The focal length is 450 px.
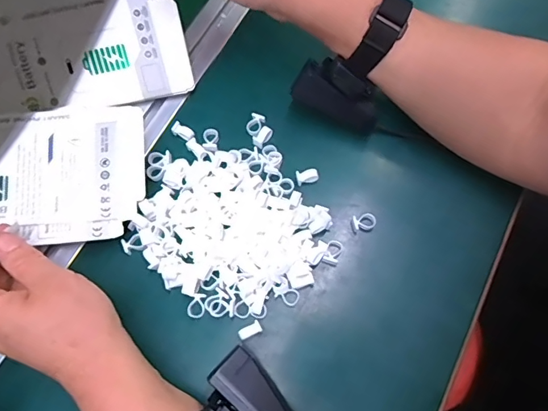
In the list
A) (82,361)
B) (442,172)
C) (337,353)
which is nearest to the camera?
(82,361)

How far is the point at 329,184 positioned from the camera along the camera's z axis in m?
0.376

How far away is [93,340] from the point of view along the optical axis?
0.912 feet

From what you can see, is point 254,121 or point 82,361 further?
point 254,121

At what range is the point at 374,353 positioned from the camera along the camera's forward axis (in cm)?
33.2

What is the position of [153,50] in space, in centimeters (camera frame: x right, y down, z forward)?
(-10.2, -13.1, 38.7)

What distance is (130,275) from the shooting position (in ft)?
1.162

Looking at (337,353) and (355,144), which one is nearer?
(337,353)

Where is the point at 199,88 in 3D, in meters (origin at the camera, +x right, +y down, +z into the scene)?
(-0.066, -0.103, 0.402)

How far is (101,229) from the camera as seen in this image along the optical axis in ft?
1.131

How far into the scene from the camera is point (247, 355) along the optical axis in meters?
0.301

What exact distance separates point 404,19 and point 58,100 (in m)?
0.291

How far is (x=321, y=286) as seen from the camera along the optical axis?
34.9cm

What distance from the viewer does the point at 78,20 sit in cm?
37.9

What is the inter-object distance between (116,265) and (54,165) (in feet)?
0.293

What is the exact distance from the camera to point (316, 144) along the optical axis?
0.384 m

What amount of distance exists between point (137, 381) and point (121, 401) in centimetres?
1.4

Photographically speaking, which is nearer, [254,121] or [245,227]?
[245,227]

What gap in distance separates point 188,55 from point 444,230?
0.858ft

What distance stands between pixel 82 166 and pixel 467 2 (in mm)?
389

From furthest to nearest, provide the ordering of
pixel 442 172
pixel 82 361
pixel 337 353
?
pixel 442 172 → pixel 337 353 → pixel 82 361

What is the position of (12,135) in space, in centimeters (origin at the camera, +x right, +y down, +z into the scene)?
(-20.0, -5.4, 35.5)

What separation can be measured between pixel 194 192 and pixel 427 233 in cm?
19.1
